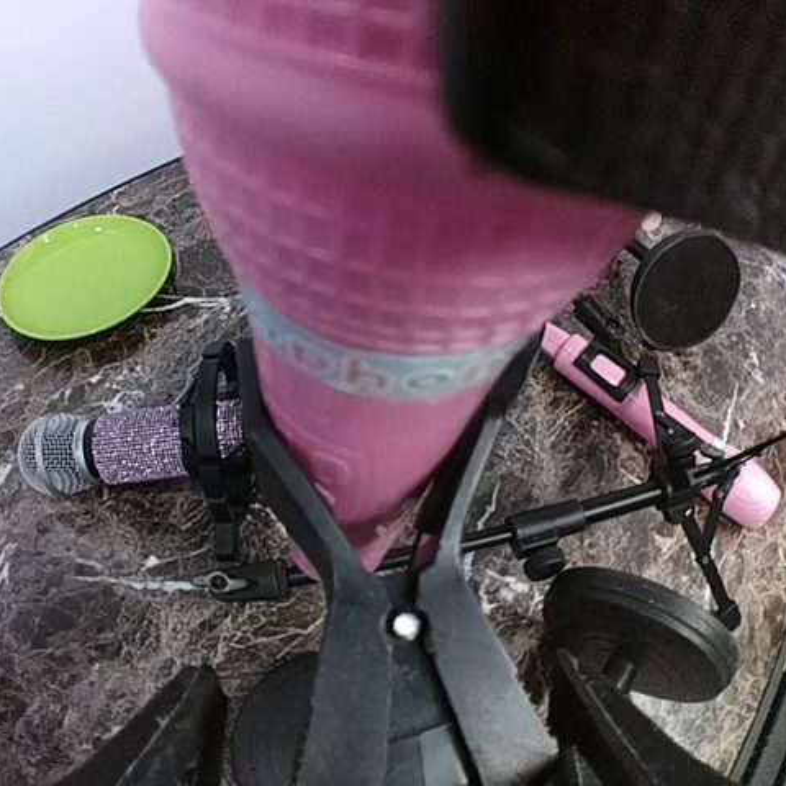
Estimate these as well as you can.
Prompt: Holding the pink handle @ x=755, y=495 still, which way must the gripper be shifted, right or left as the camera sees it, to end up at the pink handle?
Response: right

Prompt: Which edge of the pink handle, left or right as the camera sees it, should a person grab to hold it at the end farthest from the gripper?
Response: right

